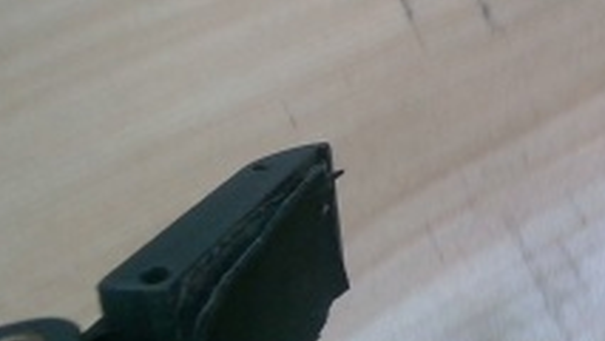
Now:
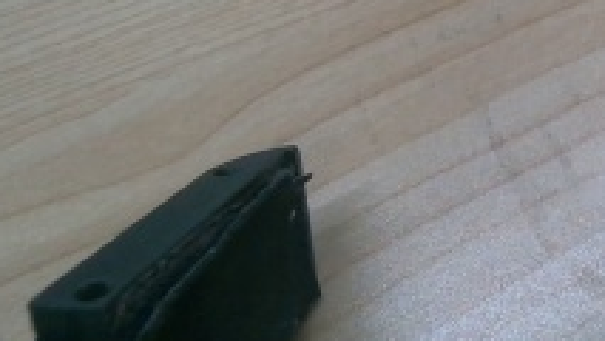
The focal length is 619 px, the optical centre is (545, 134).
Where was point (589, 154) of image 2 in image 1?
[593, 264]
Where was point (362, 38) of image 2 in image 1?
[427, 178]
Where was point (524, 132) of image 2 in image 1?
[546, 248]
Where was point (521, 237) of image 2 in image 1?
[546, 328]
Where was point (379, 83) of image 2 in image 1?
[441, 214]
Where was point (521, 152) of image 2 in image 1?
[544, 263]
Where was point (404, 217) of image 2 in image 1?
[465, 315]
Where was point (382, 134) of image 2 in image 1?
[446, 253]
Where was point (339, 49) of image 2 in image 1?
[411, 188]
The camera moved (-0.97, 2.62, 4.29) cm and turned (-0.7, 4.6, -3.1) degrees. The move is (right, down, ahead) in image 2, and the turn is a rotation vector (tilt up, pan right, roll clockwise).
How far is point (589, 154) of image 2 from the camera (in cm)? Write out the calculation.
Same point in image 1: (593, 264)
Lens distortion: small
Corrected for the turn = (593, 264) rotated by (0.7, -4.6, 3.1) degrees = (536, 257)
Disparity in y = 257 - 154 = 103 px
Pixels from centre = 257 - 134 = 123 px
Depth = (focal length × move down - pixels from centre × move ahead) / disparity = (619 × 2.62 - 123 × 4.29) / 103 = (1621.78 - 527.67) / 103 = 1094.11 / 103 = 10.6 cm
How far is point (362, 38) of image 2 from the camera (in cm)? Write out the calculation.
Same point in image 1: (427, 178)
Lens distortion: small
Corrected for the turn = (427, 178) rotated by (0.7, -4.6, 3.1) degrees = (373, 163)
Disparity in y = 163 - 38 = 125 px
Pixels from centre = 163 - 134 = 29 px
Depth = (focal length × move down - pixels from centre × move ahead) / disparity = (619 × 2.62 - 29 × 4.29) / 125 = (1621.78 - 124.41) / 125 = 1497.37 / 125 = 12.0 cm
